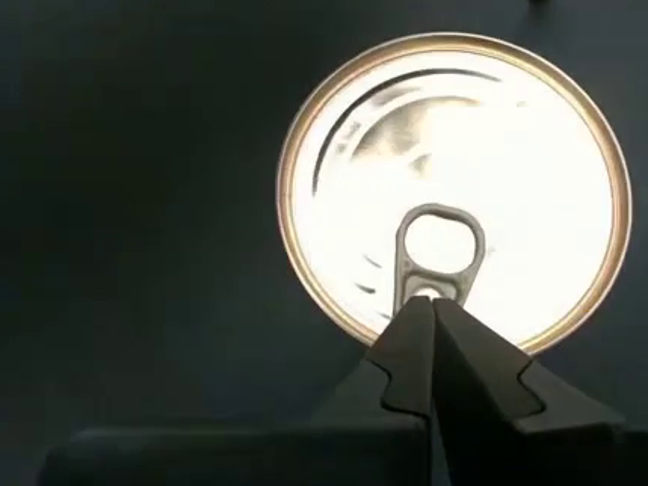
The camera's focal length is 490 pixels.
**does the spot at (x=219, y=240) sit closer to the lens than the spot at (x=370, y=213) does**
No

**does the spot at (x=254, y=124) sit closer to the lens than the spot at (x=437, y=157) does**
No

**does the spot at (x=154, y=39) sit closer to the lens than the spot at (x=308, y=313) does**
No

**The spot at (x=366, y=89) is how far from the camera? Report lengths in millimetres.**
121

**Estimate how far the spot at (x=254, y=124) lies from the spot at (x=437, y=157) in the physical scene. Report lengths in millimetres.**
72

